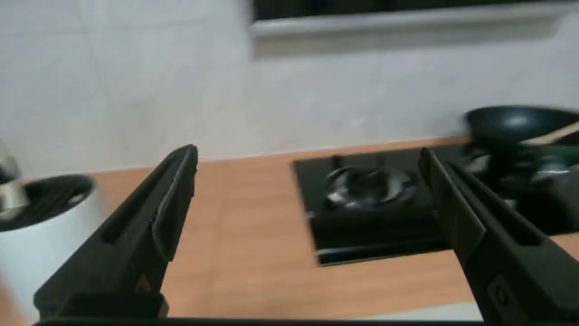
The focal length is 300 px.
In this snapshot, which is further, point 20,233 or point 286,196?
point 286,196

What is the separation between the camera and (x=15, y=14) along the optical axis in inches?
28.94

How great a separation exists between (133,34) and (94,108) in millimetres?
257

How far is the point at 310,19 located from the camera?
0.77m

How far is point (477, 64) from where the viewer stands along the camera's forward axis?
3.171 ft

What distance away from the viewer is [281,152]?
3.261 feet

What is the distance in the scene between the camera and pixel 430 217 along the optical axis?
2.138ft

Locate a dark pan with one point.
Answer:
(519, 127)

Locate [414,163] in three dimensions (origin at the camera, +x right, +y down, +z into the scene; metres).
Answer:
(0.367, 0.006, 0.853)

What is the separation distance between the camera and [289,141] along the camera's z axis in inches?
40.73

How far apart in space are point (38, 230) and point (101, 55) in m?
0.62

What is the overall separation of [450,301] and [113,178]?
907 millimetres

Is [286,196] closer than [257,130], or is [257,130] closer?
[286,196]

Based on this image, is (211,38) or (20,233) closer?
(20,233)

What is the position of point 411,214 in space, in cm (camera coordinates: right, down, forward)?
(28.0, 11.7, 66.5)

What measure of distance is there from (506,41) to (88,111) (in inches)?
51.32

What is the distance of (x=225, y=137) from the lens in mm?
987

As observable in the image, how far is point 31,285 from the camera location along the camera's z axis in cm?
38.2

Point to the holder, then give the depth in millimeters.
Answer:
(45, 230), 370 millimeters
